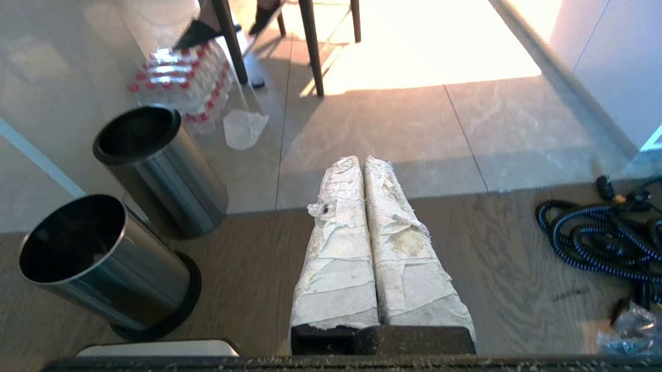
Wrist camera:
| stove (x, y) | Not in frame |
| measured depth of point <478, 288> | 77.4 centimetres |
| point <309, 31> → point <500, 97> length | 71.4 centimetres |
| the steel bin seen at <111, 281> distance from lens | 60.3 centimetres |
